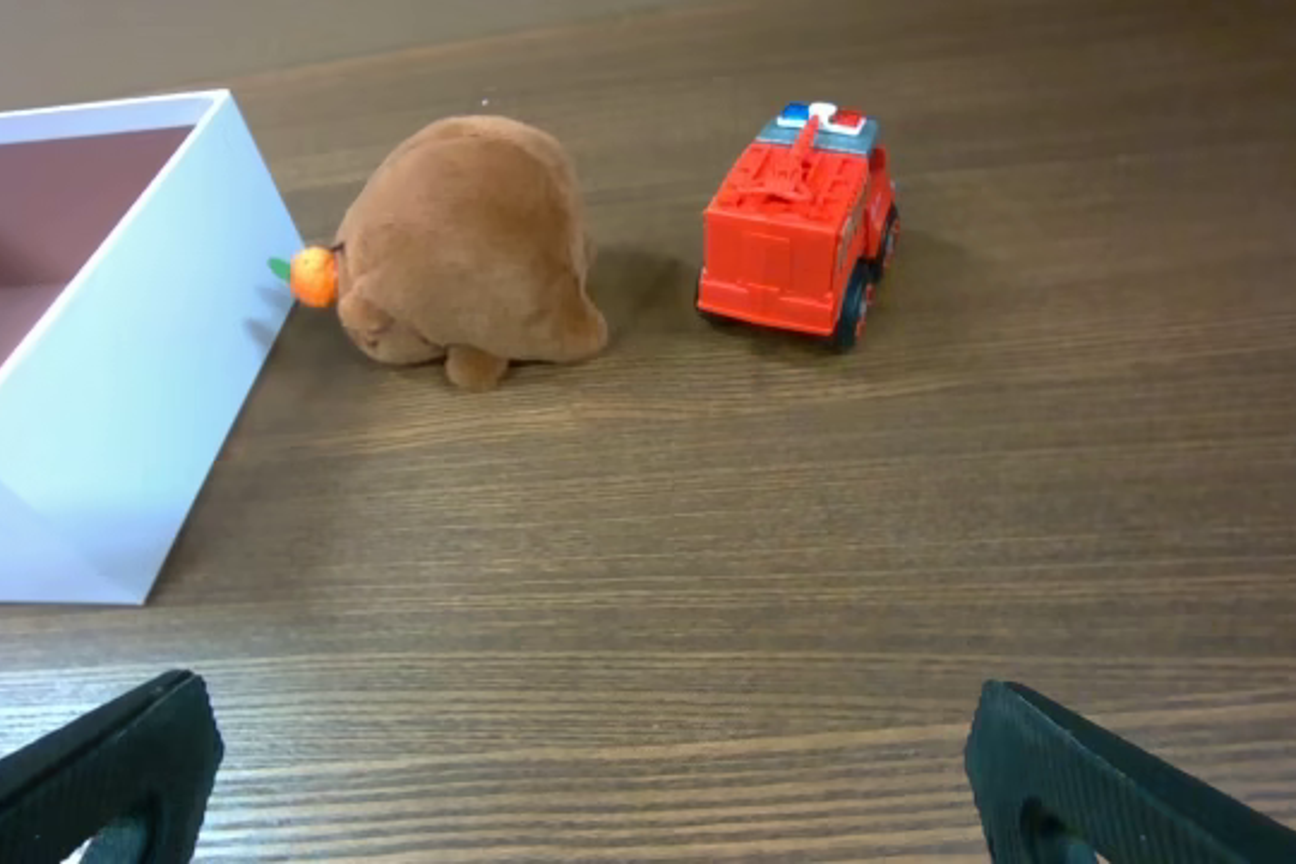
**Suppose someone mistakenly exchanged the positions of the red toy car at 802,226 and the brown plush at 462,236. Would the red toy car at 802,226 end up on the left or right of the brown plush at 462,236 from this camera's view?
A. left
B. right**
A. left

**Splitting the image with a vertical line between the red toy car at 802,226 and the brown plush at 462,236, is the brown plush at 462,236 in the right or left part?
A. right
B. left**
B. left

